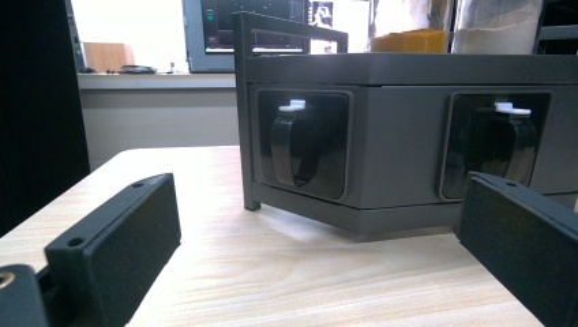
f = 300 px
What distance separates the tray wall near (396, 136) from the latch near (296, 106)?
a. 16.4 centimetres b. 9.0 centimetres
b
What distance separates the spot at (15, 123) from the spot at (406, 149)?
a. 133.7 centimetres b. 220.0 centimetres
a
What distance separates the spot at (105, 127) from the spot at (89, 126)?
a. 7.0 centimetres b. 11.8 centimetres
a
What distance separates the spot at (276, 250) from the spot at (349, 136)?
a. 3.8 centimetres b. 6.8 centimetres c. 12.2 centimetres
c
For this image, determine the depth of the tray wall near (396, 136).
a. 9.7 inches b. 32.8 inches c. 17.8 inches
a
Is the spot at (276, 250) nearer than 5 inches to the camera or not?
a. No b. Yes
a
